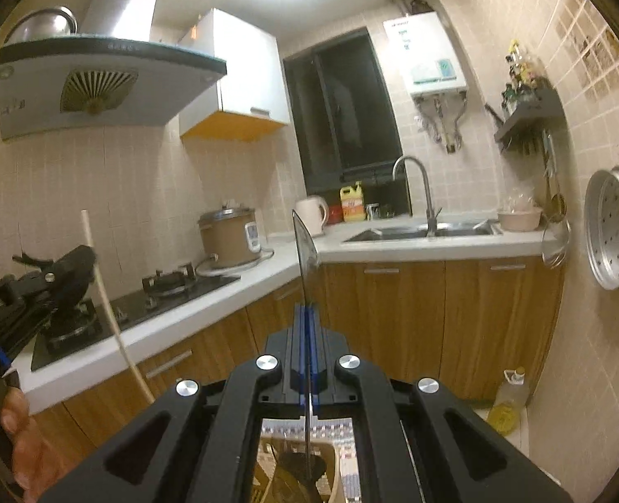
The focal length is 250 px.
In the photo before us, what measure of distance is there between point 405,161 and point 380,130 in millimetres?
263

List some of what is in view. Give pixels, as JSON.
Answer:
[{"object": "woven basket", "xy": [334, 471]}]

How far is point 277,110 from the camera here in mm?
1250

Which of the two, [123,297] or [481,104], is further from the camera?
[481,104]

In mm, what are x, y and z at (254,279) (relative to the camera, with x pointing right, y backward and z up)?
(-174, -795, -89)

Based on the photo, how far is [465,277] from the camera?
0.794 metres

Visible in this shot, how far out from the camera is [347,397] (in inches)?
2.66

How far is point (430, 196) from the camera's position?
130.9 cm

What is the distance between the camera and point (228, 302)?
65.3cm

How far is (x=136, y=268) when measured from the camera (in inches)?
36.36

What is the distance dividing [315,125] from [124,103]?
125.5 centimetres

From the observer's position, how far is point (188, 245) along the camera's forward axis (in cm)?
116.1

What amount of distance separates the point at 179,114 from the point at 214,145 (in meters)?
0.286

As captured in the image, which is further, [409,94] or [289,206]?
[289,206]

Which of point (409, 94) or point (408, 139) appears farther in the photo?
point (408, 139)

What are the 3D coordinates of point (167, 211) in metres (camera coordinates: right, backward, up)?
(-0.676, -1.064, 0.191)

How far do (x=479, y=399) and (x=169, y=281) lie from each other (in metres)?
1.410

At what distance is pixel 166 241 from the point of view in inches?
41.64
